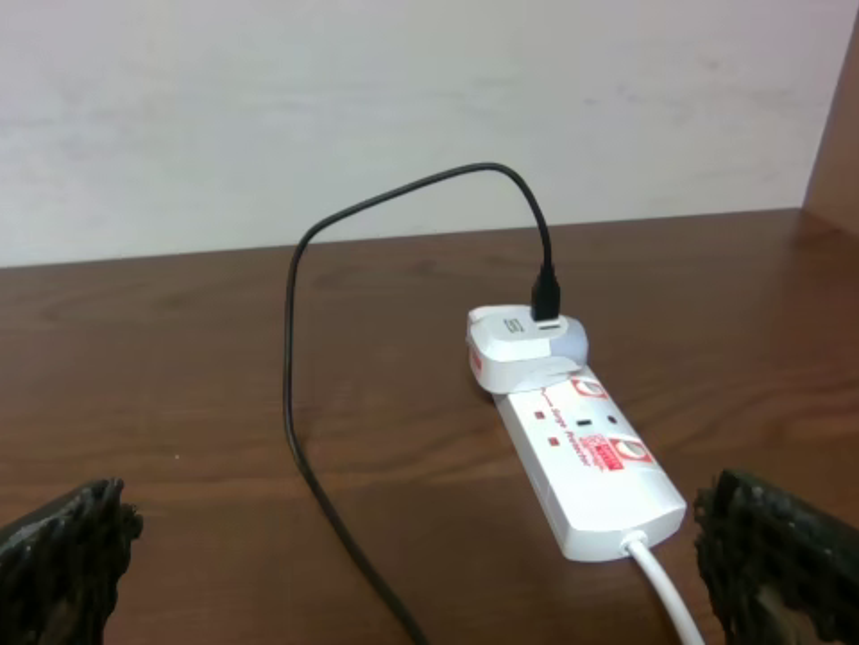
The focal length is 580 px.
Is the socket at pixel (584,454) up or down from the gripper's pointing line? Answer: Down.
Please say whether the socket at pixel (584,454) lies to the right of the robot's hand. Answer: yes
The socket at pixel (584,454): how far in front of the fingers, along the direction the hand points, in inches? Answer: Roughly 6.8 inches.
